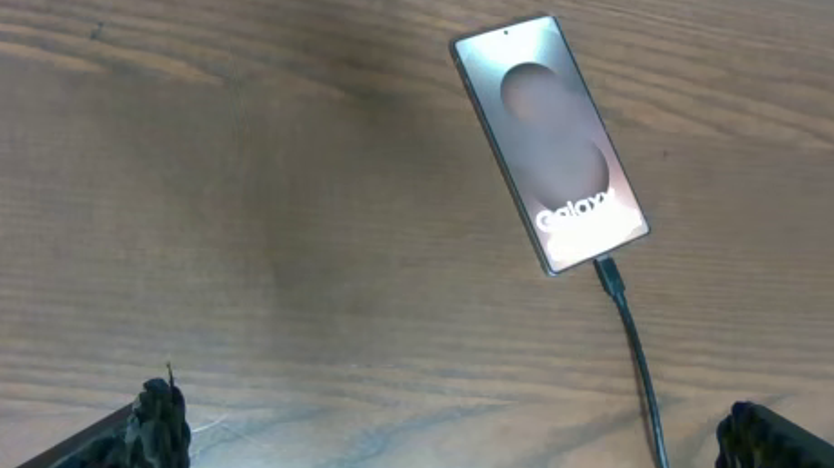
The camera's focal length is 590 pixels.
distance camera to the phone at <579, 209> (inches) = 15
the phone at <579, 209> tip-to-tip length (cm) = 16
